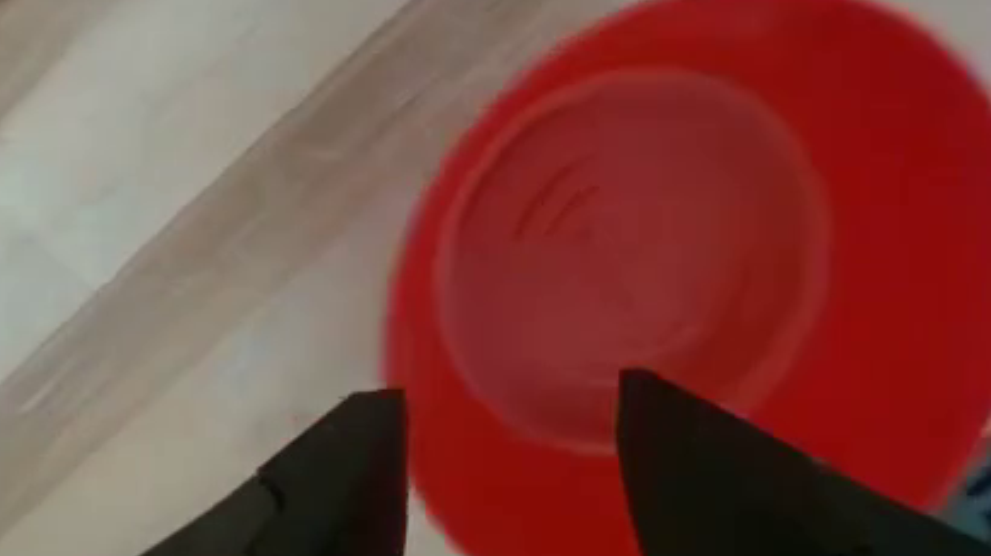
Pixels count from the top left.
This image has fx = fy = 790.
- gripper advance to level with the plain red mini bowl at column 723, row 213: 60 mm
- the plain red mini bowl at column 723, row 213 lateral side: right
